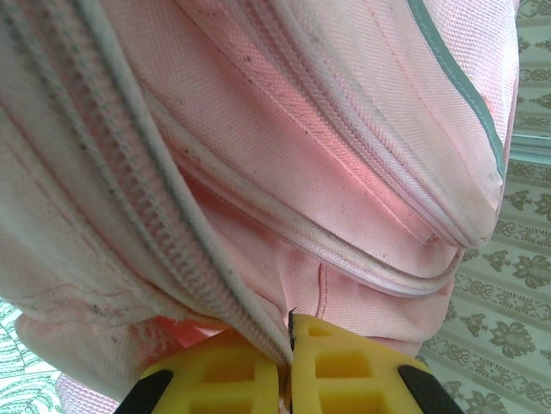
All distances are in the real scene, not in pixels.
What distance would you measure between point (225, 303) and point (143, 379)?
2.0cm

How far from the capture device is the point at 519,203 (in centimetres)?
71.1

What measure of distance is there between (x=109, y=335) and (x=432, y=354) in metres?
0.761

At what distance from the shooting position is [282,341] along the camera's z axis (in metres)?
0.070

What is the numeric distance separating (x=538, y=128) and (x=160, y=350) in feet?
2.799

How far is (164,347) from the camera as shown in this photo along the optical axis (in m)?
0.076

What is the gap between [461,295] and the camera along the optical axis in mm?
701

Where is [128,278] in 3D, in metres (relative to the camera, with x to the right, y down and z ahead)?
(-0.030, 0.014, 0.067)

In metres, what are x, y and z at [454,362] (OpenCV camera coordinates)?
(0.352, 0.310, 0.665)

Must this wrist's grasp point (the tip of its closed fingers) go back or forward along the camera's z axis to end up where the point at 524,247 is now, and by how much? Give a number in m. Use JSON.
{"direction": "forward", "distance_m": 0.583}

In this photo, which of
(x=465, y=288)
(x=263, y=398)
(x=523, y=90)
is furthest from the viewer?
(x=465, y=288)

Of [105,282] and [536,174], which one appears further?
[536,174]

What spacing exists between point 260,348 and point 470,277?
768 millimetres

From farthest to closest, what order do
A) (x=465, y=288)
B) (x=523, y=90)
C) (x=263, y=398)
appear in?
(x=465, y=288) > (x=523, y=90) > (x=263, y=398)

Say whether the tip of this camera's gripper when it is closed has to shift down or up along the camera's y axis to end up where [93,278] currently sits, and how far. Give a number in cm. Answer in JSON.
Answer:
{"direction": "up", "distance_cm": 2.0}

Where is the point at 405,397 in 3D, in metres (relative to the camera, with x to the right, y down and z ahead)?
(0.021, 0.031, 0.055)

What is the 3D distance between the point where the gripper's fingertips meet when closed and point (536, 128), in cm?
82.1

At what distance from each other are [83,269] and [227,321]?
3.1 cm

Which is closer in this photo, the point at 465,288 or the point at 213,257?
the point at 213,257

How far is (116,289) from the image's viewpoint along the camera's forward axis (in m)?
0.070

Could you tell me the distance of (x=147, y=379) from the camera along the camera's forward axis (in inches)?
2.40

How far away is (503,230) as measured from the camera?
2.318ft

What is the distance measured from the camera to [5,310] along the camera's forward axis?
12.7 cm

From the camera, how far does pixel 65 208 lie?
0.204 ft

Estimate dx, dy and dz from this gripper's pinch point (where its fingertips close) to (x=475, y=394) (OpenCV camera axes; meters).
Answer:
(0.372, 0.320, 0.535)

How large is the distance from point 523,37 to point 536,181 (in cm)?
33.5
